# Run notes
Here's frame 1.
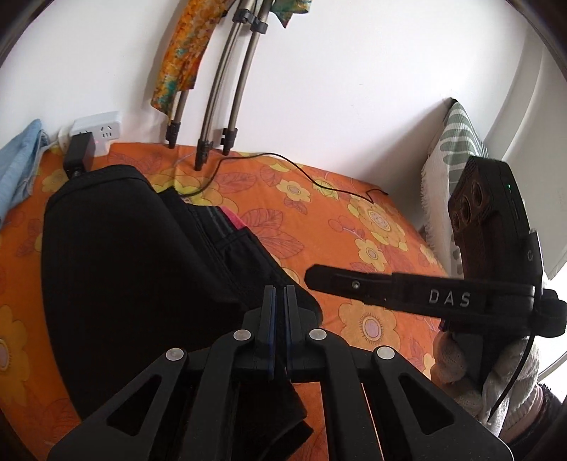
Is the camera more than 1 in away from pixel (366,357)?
yes

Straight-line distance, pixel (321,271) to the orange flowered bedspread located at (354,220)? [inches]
Somewhere around 10.7 in.

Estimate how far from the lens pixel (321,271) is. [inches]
5.5 in, roughly.

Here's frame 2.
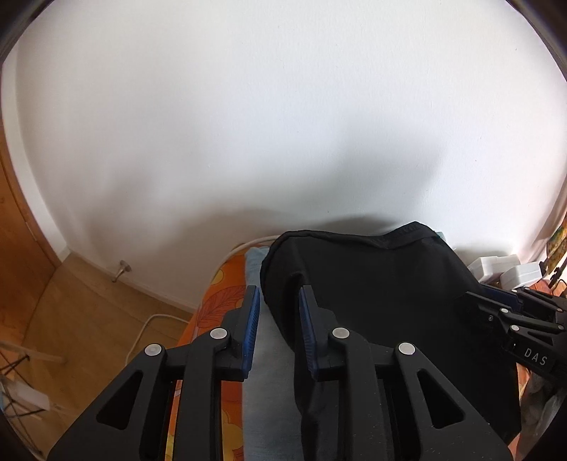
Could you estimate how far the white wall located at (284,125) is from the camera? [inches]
Roughly 8.2 in from the viewpoint.

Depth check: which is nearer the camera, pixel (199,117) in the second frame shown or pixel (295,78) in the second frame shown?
Pixel (295,78) in the second frame shown, I think.

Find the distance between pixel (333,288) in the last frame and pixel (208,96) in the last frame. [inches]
That's roughly 9.3 in.

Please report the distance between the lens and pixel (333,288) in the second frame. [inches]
6.4 in or so.

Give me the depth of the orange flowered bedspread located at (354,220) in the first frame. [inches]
15.1 in from the camera.

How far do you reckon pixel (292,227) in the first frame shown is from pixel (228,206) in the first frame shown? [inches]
I'd say 3.5 in.

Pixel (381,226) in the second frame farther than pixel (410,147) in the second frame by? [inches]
Estimated 2.8 in.

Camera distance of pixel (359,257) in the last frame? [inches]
About 7.5 in.

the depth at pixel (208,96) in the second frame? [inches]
I'd estimate 7.8 in.

